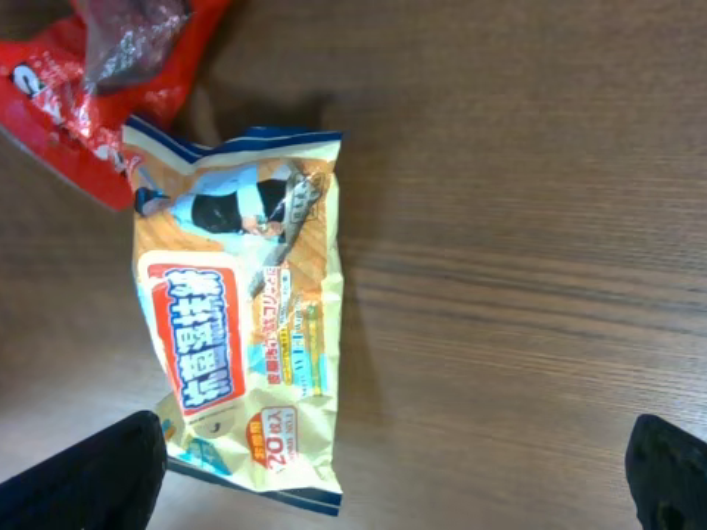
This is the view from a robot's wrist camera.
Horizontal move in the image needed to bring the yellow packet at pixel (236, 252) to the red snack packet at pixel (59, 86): left.
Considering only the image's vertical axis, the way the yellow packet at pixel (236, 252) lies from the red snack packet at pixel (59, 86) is down.
